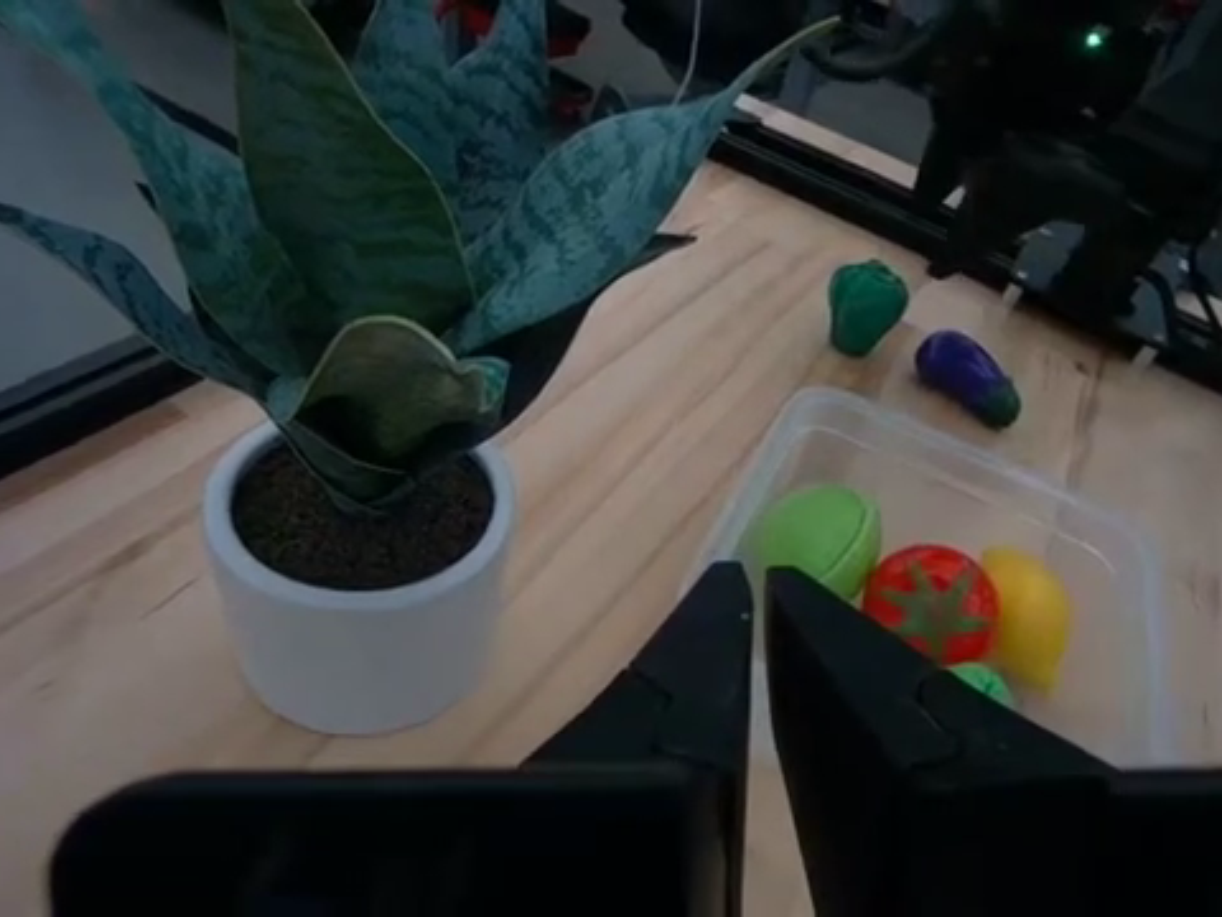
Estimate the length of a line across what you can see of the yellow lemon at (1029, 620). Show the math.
Real size ≈ 5.7 cm
Opposite edges: (1022, 553), (1036, 687)
Size in pixels = √((1036 - 1022)² + (687 - 553)²) = 135 px
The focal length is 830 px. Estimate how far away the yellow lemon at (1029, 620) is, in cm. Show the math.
Depth = focal length · real size / size in pixels = 830 · 5.7 / 135 = 35.0 cm
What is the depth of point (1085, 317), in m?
0.647
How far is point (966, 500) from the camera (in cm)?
46.4
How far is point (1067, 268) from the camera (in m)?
0.638
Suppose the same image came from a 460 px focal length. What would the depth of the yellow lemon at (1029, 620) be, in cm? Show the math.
Depth = focal length · real size / size in pixels = 460 · 5.7 / 135 = 19.4 cm
